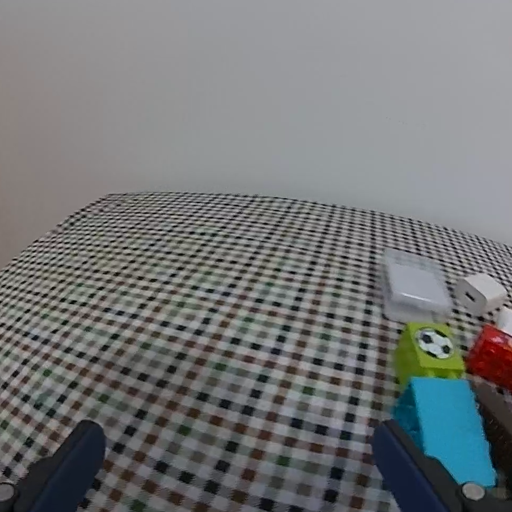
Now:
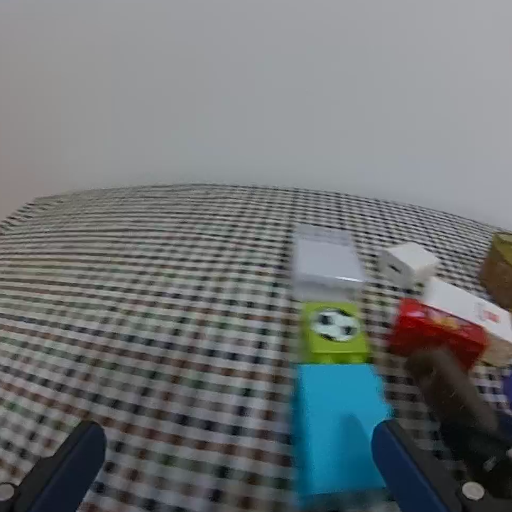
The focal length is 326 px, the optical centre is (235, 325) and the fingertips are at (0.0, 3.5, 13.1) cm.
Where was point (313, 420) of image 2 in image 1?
[426, 428]
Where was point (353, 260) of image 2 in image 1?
[438, 285]
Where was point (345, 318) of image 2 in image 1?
[441, 338]
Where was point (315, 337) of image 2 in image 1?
[421, 353]
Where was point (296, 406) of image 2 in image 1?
[404, 415]
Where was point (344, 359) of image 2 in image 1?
[444, 374]
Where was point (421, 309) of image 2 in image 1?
[500, 335]
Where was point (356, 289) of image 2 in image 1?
[439, 313]
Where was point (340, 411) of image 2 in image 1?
[446, 421]
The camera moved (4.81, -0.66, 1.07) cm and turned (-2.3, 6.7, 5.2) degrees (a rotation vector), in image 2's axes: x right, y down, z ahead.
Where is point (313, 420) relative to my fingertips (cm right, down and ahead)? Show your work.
Match in image 1: (426, 428)
Lens distortion: too large to triangulate
Depth by eye ≈ 14.0 cm
Right of the camera ≈ 3.5 cm
Down from the camera ≈ 4.3 cm
Offset = (right, down, depth) − fingertips = (3.5, 4.3, 14.0) − (0.0, 3.5, 13.1) = (3.5, 0.8, 0.9) cm
If I closed now, would that point be between the fingertips? maybe
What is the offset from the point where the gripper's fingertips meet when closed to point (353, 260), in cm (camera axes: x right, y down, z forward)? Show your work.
Match in image 1: (438, 285)
Lens distortion: too large to triangulate
Depth by eye ≈ 25.1 cm
Right of the camera ≈ 9.7 cm
Down from the camera ≈ -5.4 cm
Offset = (right, down, depth) − fingertips = (9.7, -5.4, 25.1) − (0.0, 3.5, 13.1) = (9.7, -8.9, 12.0) cm
If I closed now, would that point be between the fingertips? no
